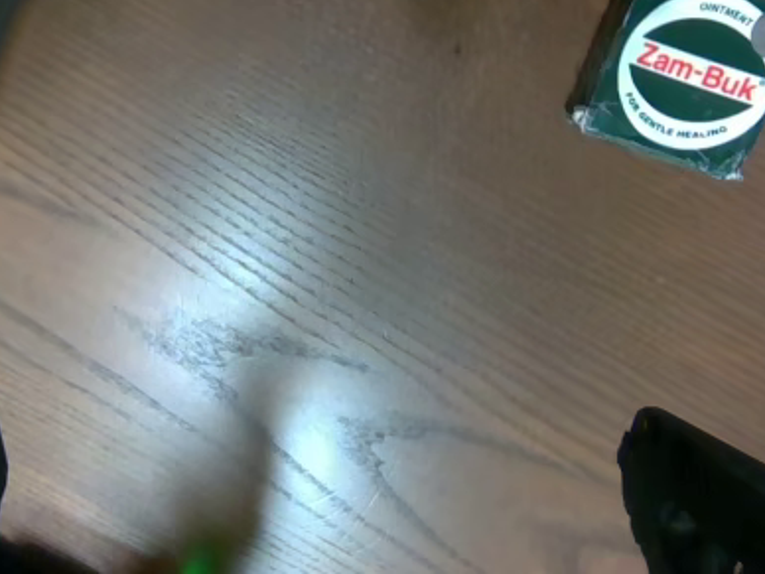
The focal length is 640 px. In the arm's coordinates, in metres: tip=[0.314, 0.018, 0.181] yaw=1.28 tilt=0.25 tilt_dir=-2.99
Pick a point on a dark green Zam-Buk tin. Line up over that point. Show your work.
Dark green Zam-Buk tin: at (698, 54)
Where the gripper would land: (352, 195)
Error right in the picture ≈ 0.124 m
Error up in the picture ≈ 0.061 m
Picture right, in the arm's axes = (cos(yaw), sin(yaw)) = (cos(1.28), sin(1.28)) = (0.287, 0.958)
Picture up, in the arm's axes = (-sin(yaw), cos(yaw)) = (-0.958, 0.287)
Move = error right × picture right + error up × picture up = 0.124 × (0.287, 0.958) + 0.061 × (-0.958, 0.287) = (-0.023, 0.136) m
New position = tip + move = (0.314, 0.018) + (-0.023, 0.136) = (0.291, 0.154) m
Distance to move = √((-0.023)² + 0.136²) = 0.138 m
Already lined up (within 0.02 m)? 0.138 ≥ 0.02, so no
